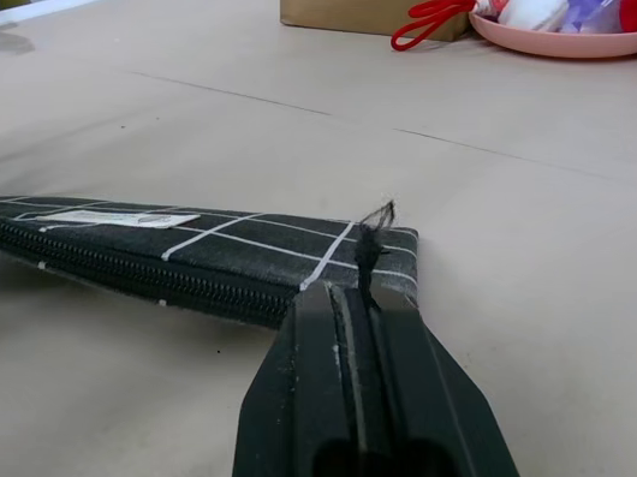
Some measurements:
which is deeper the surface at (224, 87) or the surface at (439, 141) surface at (224, 87)
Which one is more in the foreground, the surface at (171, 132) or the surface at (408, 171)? surface at (408, 171)
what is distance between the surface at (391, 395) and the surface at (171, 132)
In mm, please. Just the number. 324
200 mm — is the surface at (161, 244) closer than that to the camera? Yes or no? Yes
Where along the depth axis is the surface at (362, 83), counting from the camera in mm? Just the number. 408
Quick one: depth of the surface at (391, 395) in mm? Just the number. 61
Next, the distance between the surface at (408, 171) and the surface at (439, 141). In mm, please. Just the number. 46
